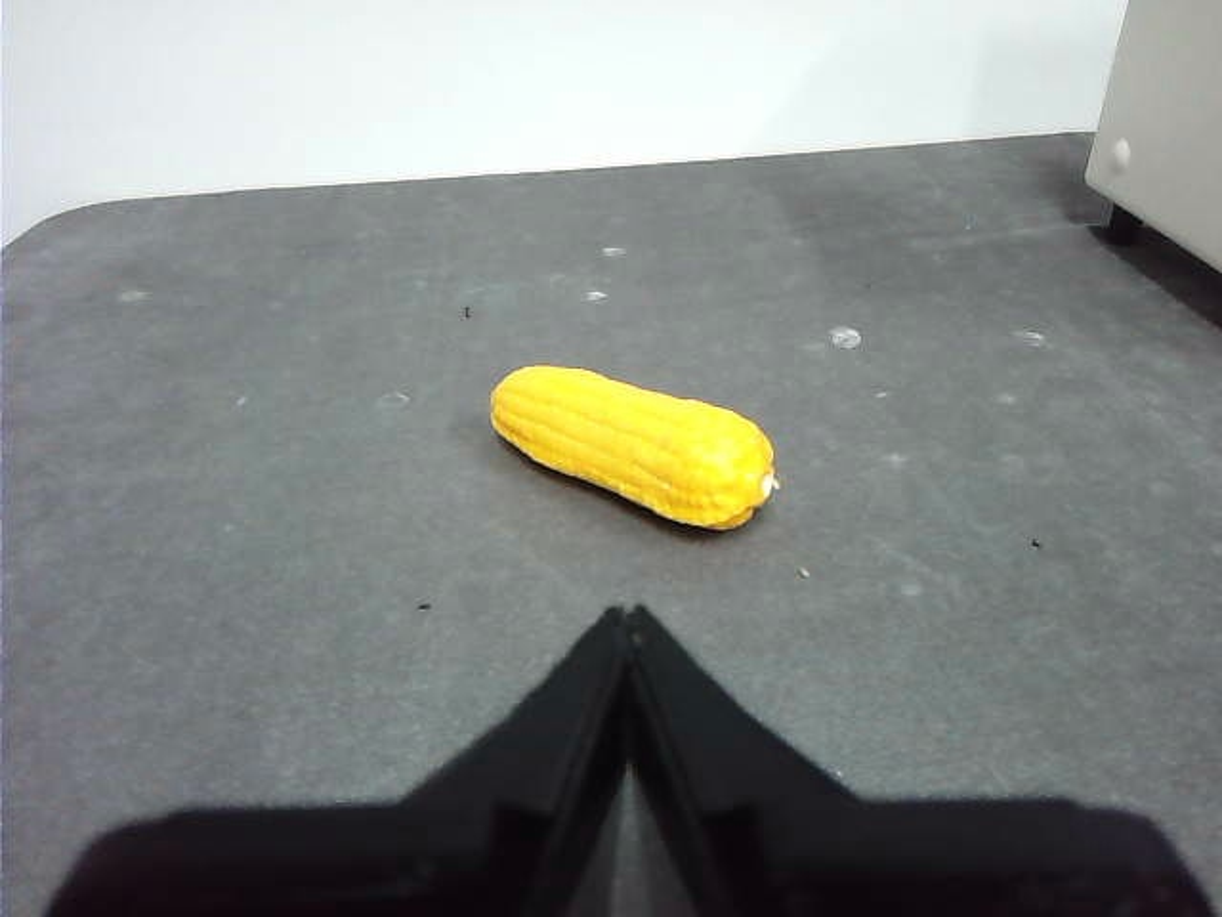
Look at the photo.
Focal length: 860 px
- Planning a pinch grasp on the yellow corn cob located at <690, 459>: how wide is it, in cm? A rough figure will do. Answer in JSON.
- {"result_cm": 4}
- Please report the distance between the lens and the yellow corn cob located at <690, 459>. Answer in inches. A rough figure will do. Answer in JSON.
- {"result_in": 12}
